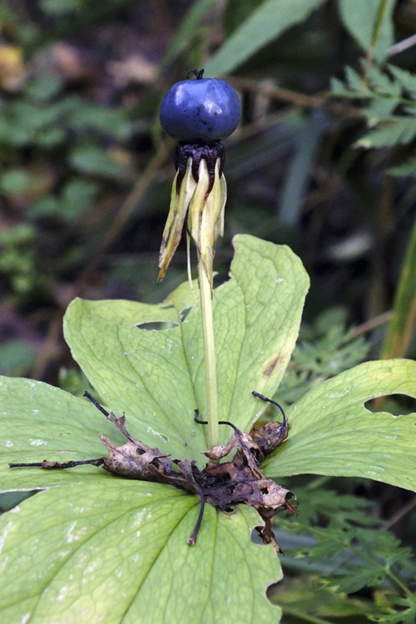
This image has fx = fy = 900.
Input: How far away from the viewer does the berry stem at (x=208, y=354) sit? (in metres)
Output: 0.151 metres
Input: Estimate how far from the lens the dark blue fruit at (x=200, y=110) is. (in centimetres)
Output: 13.8 centimetres
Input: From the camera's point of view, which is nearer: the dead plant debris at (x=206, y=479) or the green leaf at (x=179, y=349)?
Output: the dead plant debris
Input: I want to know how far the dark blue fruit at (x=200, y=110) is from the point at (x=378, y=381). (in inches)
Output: 2.2 inches
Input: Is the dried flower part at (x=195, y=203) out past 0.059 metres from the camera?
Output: yes
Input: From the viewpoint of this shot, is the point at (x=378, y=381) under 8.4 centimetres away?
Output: no
